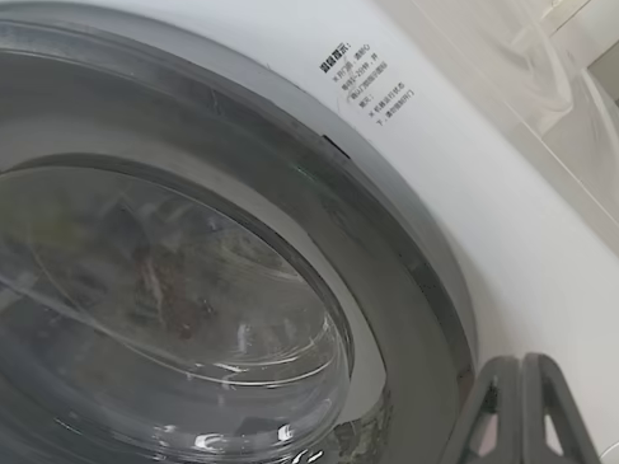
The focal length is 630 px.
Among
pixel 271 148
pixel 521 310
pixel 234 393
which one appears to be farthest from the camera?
pixel 234 393

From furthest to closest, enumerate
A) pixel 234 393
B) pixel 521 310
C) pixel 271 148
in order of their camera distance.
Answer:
pixel 234 393 > pixel 521 310 > pixel 271 148

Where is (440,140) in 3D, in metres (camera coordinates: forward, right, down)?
(0.338, 0.070, -0.050)

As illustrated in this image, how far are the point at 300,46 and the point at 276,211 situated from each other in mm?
85

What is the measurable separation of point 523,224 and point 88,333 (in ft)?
1.18

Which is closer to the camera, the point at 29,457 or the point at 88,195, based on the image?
the point at 88,195

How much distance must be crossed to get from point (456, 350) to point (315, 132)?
0.15 metres

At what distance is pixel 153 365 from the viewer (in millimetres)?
557

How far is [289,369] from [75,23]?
0.942 ft

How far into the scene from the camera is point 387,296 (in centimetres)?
35.1

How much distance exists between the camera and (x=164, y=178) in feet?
1.20

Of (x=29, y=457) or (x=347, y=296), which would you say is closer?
(x=347, y=296)

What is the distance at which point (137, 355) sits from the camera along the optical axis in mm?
553

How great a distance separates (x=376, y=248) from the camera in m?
0.33

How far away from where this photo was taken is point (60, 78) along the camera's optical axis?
333mm

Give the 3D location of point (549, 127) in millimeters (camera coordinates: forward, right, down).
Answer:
(396, 156, -71)

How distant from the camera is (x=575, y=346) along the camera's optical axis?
0.39m

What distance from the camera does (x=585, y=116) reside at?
0.48 metres

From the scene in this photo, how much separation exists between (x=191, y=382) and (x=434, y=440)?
22.8 centimetres

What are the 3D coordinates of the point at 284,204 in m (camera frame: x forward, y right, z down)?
(0.334, -0.011, -0.014)

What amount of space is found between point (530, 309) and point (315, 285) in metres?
0.14

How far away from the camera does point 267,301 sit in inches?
18.88
